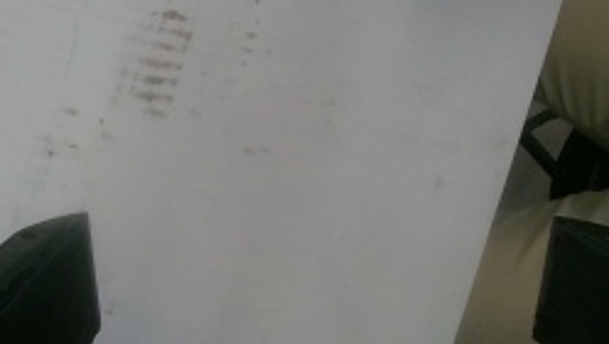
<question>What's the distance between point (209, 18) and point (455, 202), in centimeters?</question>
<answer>20.0 cm</answer>
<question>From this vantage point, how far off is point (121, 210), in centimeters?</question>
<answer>35.0 cm</answer>
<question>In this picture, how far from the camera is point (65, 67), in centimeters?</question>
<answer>35.6 cm</answer>
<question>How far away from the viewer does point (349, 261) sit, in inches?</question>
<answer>13.6 in</answer>
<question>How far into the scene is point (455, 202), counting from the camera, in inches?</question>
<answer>13.6 in</answer>
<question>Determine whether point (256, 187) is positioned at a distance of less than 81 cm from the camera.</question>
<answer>yes</answer>
